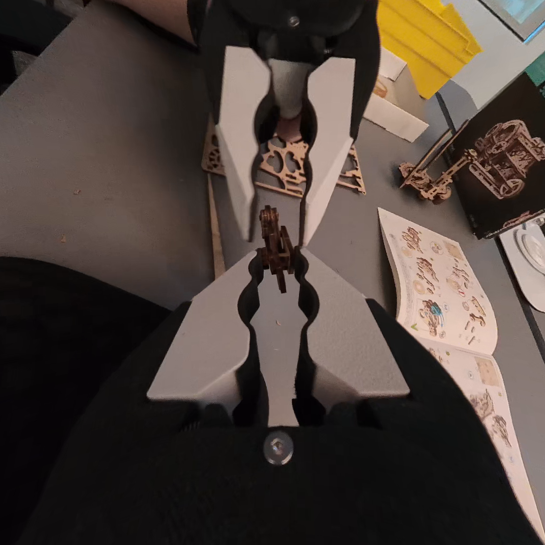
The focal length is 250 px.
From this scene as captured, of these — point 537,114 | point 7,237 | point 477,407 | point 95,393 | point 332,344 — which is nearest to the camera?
point 332,344

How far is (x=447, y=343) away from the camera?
0.817ft

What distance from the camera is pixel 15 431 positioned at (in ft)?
0.349

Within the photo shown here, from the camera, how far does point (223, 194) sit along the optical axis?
0.219 m

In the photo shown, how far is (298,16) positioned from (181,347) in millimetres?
169

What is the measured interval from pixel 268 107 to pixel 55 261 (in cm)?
15.4

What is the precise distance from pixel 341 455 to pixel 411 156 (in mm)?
454

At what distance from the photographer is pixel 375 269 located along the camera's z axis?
255 millimetres

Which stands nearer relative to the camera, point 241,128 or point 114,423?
point 114,423

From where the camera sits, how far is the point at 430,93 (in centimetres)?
50.3

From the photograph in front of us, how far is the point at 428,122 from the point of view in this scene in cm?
47.4

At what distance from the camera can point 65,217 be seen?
0.540 feet

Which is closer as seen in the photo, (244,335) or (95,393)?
(244,335)

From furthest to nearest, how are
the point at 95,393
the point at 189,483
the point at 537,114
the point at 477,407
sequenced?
the point at 537,114 > the point at 477,407 > the point at 95,393 > the point at 189,483

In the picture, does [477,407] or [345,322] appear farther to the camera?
[477,407]

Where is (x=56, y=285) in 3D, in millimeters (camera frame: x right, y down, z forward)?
(-109, 7, 132)

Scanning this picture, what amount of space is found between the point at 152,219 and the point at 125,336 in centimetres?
9.0

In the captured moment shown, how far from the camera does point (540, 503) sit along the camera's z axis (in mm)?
212

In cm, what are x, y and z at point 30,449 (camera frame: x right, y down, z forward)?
(-9.7, 7.2, 10.6)

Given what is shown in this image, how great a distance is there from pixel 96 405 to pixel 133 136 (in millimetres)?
215

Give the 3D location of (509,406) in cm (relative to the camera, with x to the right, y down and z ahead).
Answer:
(24.3, 13.7, 24.7)

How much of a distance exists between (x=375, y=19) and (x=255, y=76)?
0.233ft

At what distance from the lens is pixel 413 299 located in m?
0.235
